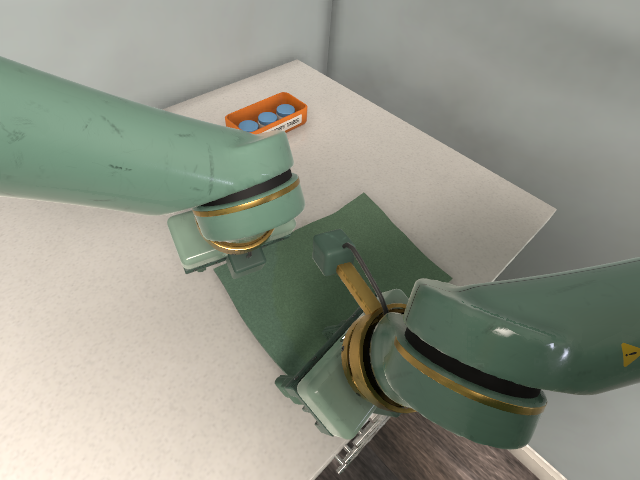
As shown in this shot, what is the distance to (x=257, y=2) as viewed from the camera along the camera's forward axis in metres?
0.714

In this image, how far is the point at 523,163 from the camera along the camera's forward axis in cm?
70.9

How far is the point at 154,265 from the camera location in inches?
19.18

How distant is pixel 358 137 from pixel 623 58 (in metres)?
0.393

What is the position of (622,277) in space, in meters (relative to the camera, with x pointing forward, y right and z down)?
(0.187, 0.149, 0.018)

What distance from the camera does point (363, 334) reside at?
243 millimetres

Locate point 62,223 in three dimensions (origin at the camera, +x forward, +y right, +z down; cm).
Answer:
(52.1, -35.3, -2.3)

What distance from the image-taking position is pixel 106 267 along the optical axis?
1.577 ft

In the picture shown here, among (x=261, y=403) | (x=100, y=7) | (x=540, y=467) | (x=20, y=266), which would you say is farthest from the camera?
(x=540, y=467)

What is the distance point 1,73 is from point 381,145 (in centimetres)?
58.8

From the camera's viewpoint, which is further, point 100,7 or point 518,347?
point 100,7

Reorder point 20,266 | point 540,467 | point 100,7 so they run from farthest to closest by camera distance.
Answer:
point 540,467
point 100,7
point 20,266

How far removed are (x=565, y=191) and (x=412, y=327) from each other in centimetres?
64.1

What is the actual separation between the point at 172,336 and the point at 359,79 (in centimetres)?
72.2

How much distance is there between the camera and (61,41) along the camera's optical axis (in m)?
0.538

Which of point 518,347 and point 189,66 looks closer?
point 518,347

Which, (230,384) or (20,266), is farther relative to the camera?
(20,266)

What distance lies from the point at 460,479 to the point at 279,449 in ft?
3.460

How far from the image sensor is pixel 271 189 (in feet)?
0.803

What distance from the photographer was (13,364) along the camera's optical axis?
0.398 meters

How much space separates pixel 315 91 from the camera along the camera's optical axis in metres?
0.783

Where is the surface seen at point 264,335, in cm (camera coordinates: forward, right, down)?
(43.1, -6.3, 10.8)

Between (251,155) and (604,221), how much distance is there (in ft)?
2.243
